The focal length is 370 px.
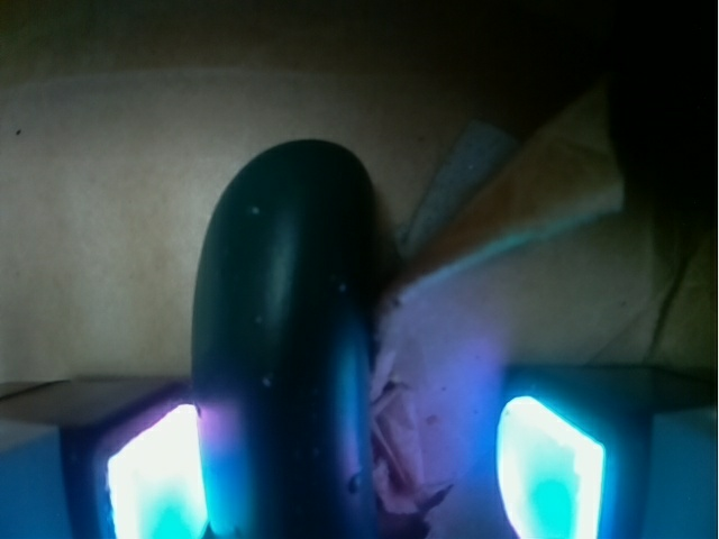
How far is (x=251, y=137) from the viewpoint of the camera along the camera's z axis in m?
0.065

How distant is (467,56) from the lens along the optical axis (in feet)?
0.210

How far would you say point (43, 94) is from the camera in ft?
0.212

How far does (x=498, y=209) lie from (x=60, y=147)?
8.1 cm

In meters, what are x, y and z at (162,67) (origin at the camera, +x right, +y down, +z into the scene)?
(-0.032, -0.038, 0.064)

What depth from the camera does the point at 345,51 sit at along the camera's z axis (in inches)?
2.51

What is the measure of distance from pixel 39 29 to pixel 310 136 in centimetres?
5.9

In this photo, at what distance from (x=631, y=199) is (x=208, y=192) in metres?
0.078

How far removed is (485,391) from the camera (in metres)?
0.068

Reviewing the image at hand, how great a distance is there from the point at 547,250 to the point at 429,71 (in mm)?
38

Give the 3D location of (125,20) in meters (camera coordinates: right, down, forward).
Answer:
(-0.040, -0.047, 0.064)

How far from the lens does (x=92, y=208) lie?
65mm

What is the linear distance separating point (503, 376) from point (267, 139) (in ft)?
0.200

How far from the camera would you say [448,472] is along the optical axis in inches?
2.72

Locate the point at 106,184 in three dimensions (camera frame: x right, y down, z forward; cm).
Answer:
(-4.3, -1.6, 6.5)

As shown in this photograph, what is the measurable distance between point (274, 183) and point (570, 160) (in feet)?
0.172

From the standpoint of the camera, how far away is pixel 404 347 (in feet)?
0.220

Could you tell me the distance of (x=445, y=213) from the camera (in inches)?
2.59
